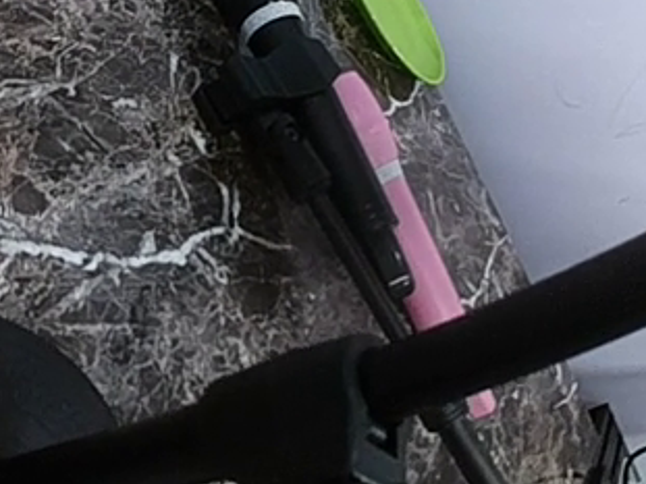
How much farther into the scene does the spot at pixel (534, 406) lie than the spot at pixel (393, 476)? (in mm) Roughly is fine.
=> Approximately 462 millimetres.
How much farther into the scene does the spot at pixel (404, 90) lie than the spot at pixel (11, 177)? (in mm) Roughly is fine.
=> Approximately 360 millimetres.
How much farther into the scene does the spot at pixel (158, 296) lie than the spot at pixel (584, 333)? (in mm) Roughly is fine.
=> Approximately 192 millimetres.
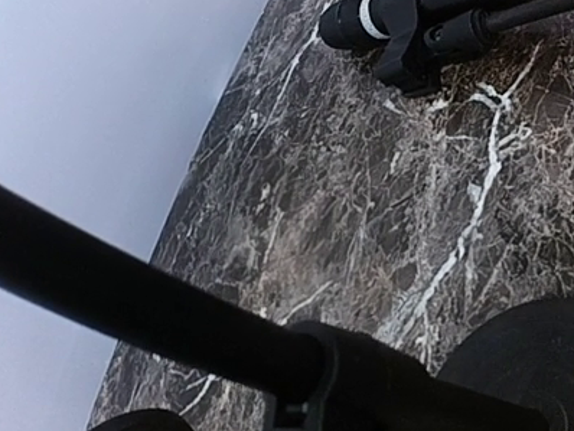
How much farther into the scene does the spot at pixel (204, 77) lie than the spot at pixel (248, 338)? (in mm) Roughly is fine.
=> Approximately 521 millimetres.
How much farther into the scene does the spot at pixel (116, 359) lie than the spot at pixel (530, 68)? (in mm) Roughly is fine.
=> Approximately 229 millimetres.
How much farther into the scene does the spot at pixel (323, 134) lie than the spot at pixel (382, 412)? (in mm) Roughly is fine.
=> Approximately 293 millimetres.
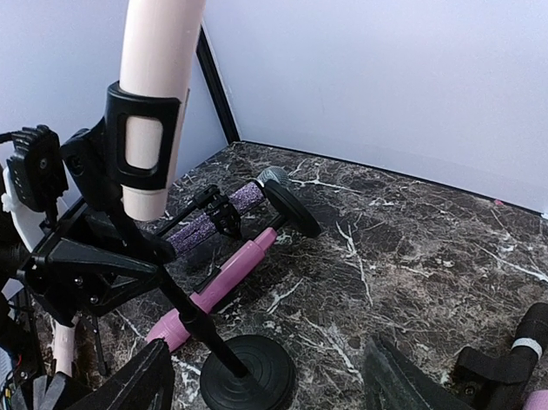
How much farther into the scene does the spot at pixel (122, 289) lie than the spot at pixel (15, 164)? (in mm) Roughly is fine.
=> Approximately 46 millimetres.
How much farther into the scene does the spot at pixel (298, 139) lie than the spot at pixel (478, 17)? (in mm) Roughly is fine.
=> Approximately 429 millimetres.
How much farther into the scene does the spot at pixel (337, 142) lie than the spot at pixel (29, 354)? (in mm) Roughly is fine.
=> Approximately 286 millimetres.
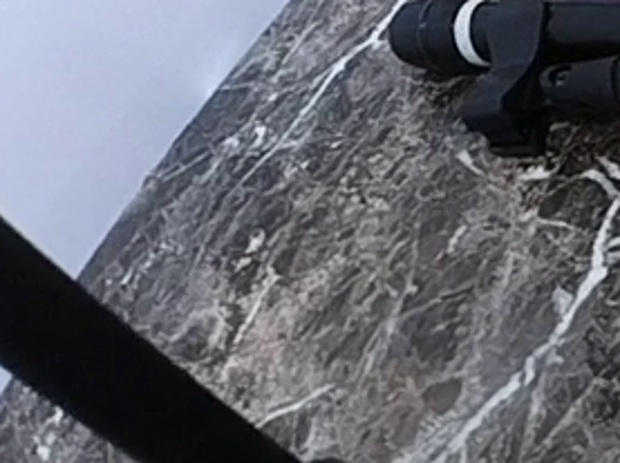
How much farther into the scene does the spot at pixel (571, 189) lie than the spot at pixel (574, 379)? (in mm) Roughly is fine.
=> Approximately 59 millimetres.
